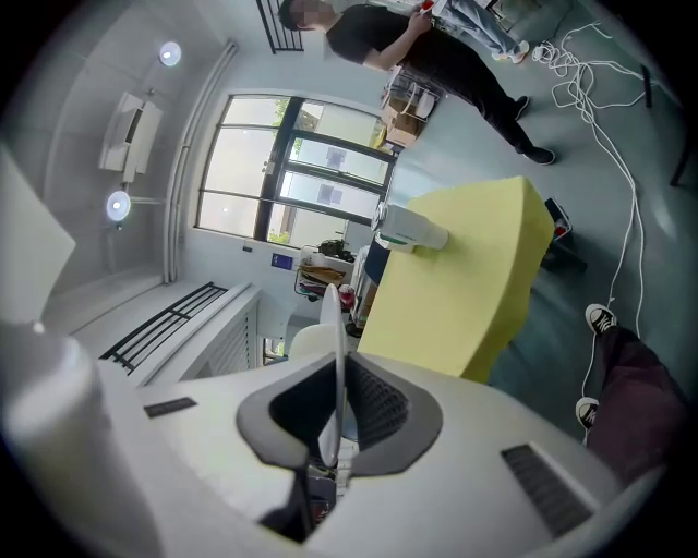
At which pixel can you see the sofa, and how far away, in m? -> not found
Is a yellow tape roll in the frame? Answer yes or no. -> no
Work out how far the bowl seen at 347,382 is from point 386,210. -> no bowl in this image
Any table in view? Answer yes or no. -> yes
